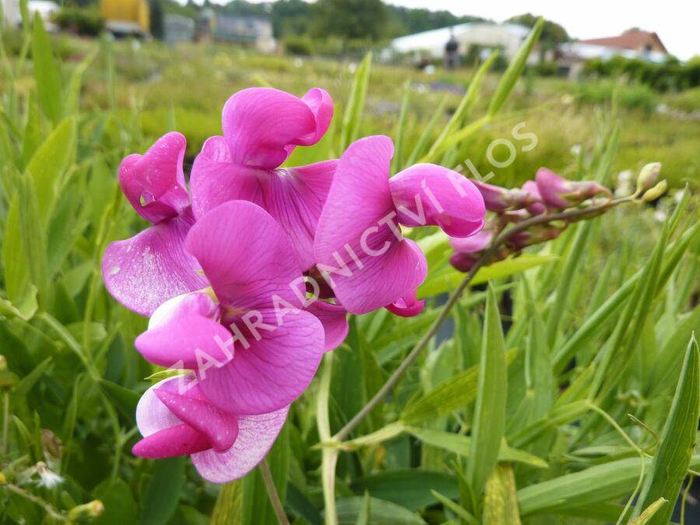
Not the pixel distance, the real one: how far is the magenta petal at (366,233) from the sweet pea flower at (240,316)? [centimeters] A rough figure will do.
2

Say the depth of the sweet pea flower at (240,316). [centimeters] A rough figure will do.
12

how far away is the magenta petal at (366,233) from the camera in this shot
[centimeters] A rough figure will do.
12

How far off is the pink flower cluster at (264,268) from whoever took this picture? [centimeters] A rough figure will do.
12

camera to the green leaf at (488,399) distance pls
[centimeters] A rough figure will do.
17

